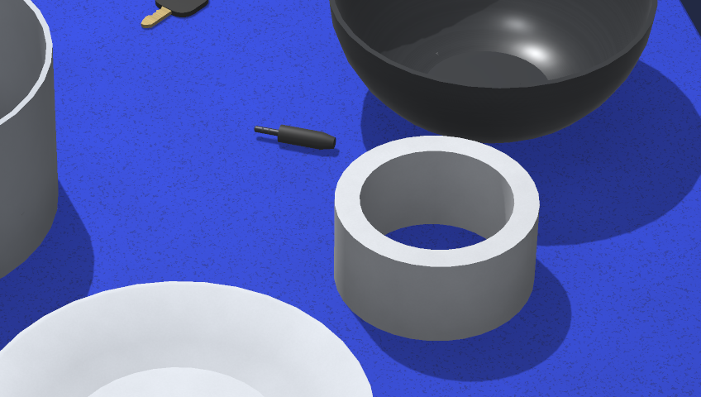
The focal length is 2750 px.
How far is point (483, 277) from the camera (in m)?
1.319
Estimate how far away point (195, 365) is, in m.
1.318
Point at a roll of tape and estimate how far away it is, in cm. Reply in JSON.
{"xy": [435, 278], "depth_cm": 131.4}
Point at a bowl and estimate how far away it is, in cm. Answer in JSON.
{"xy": [493, 58], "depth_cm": 151.0}
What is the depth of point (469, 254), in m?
1.316
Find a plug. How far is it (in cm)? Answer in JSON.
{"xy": [300, 136], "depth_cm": 144.9}
